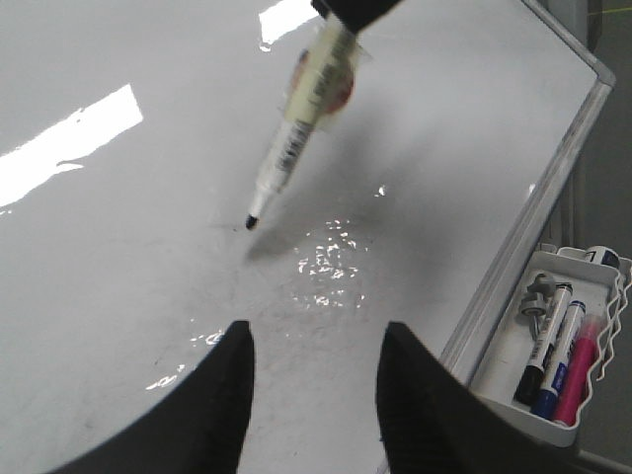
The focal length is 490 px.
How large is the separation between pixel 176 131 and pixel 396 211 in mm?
140

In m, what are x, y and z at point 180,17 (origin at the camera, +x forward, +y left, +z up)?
(0.296, 0.082, 0.121)

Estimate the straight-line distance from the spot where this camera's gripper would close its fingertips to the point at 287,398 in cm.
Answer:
11.8

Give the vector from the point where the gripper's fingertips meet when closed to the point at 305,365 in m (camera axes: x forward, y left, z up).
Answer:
(0.118, 0.005, -0.038)

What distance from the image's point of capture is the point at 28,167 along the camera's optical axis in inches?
8.54

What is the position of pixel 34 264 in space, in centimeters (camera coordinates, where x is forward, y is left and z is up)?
(20.1, 11.5, -1.9)

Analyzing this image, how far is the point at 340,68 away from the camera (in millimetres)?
219

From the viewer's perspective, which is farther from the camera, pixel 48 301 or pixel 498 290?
pixel 498 290

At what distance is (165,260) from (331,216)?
0.323 feet

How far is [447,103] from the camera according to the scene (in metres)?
0.385

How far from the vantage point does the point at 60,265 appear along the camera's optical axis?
0.673 ft

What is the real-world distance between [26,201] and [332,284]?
14.8 cm

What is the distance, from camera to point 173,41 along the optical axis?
0.934 ft

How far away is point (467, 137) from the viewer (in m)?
0.376

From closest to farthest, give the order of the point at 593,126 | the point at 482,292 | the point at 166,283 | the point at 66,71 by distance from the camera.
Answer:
1. the point at 166,283
2. the point at 66,71
3. the point at 482,292
4. the point at 593,126

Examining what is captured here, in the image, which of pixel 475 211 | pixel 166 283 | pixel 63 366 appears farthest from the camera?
pixel 475 211

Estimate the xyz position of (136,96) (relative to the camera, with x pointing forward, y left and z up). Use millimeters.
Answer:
(258, 95, 64)

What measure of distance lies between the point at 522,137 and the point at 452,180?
0.110 meters

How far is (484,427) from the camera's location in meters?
0.073

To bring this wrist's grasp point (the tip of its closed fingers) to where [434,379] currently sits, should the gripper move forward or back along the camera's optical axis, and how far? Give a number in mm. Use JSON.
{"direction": "back", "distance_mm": 30}

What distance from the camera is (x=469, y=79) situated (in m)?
0.415

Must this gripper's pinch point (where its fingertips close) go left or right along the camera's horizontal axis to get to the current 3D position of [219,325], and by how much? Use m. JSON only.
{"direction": "left", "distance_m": 0.044}

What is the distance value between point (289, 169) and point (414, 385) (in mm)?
162

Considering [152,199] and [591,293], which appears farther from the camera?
[591,293]

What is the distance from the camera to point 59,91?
0.240m

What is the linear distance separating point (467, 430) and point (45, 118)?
231mm

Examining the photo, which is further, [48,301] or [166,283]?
[166,283]
